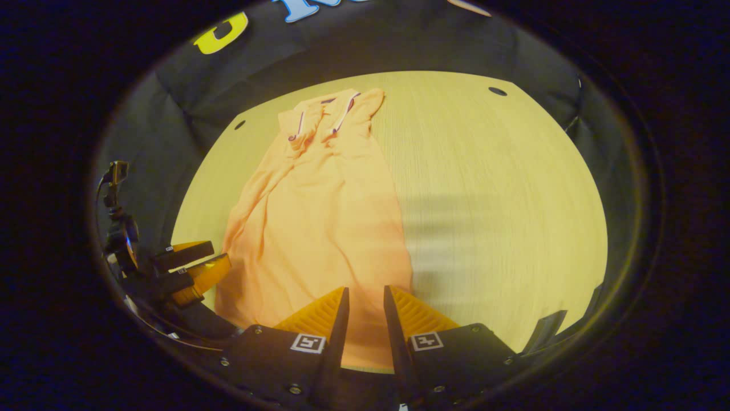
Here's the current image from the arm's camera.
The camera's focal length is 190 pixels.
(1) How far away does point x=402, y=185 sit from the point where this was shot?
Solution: Maybe 221 mm.
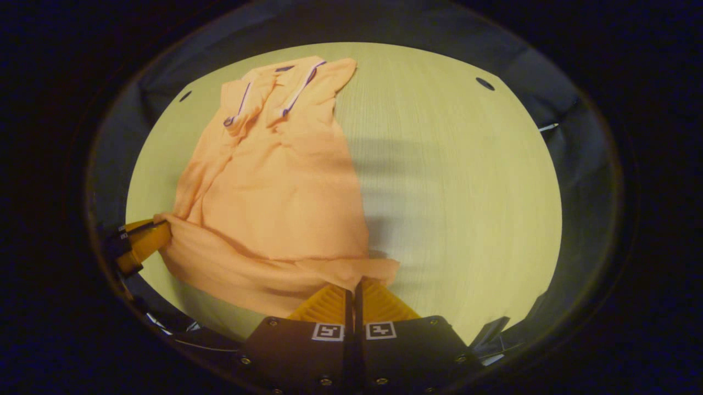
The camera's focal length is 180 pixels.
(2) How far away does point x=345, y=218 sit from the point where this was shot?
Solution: Maybe 165 mm.
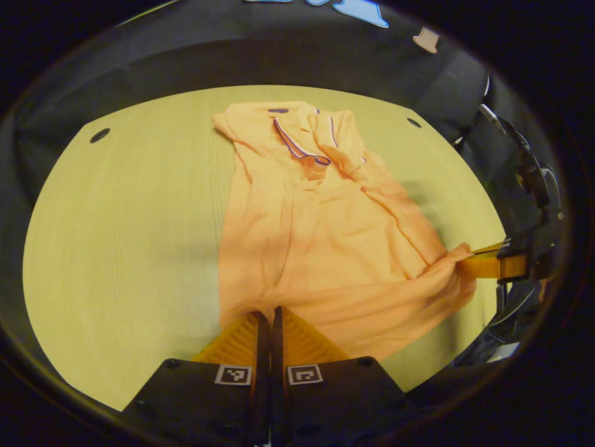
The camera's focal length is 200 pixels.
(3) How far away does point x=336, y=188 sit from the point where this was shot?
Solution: Maybe 256 mm.
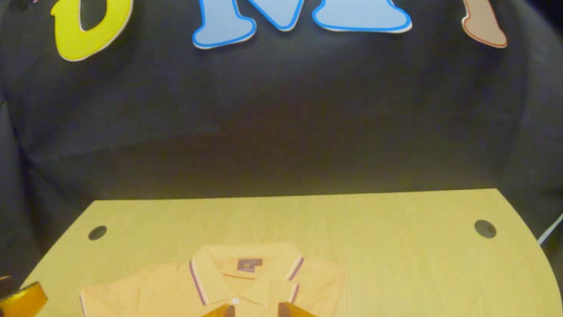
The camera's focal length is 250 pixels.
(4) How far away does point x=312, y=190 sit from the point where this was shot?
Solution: Maybe 528 mm.
